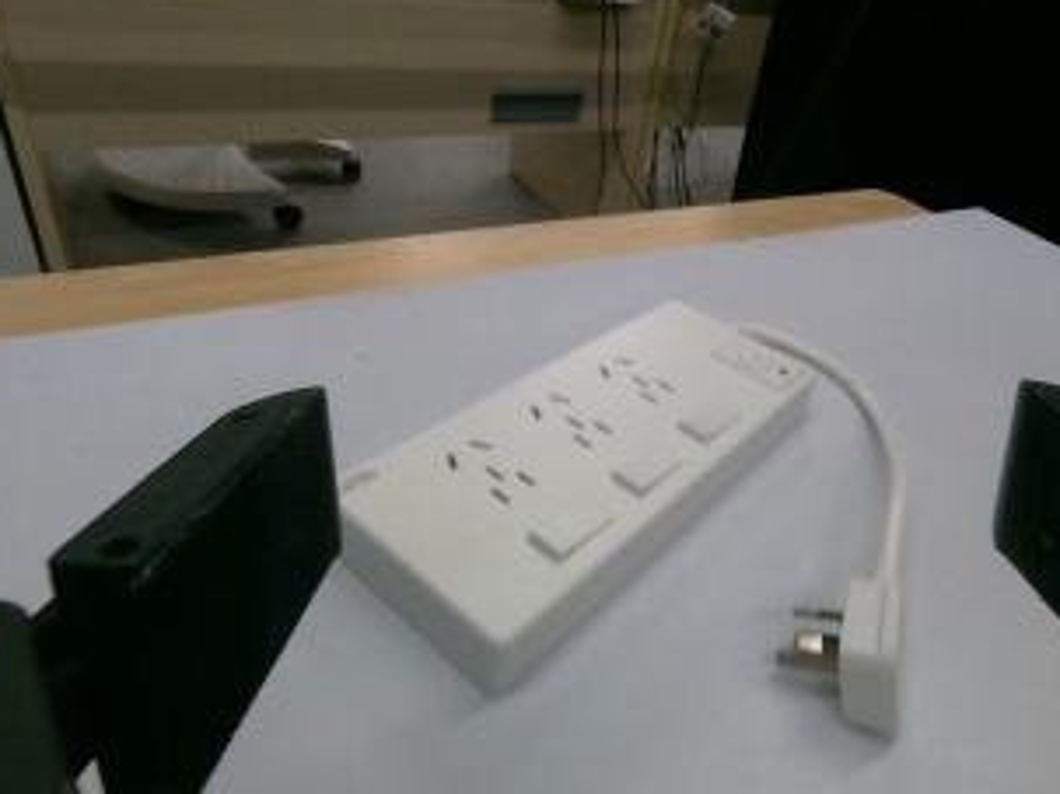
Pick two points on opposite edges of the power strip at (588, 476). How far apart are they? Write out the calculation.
True size ≈ 8.8 cm
Endpoints: (506, 388), (656, 550)
Size in the image = √((656 − 506)² + (550 − 388)²) = 221 px
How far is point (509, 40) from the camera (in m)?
1.463
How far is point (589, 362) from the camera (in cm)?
33.5
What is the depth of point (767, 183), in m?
1.542
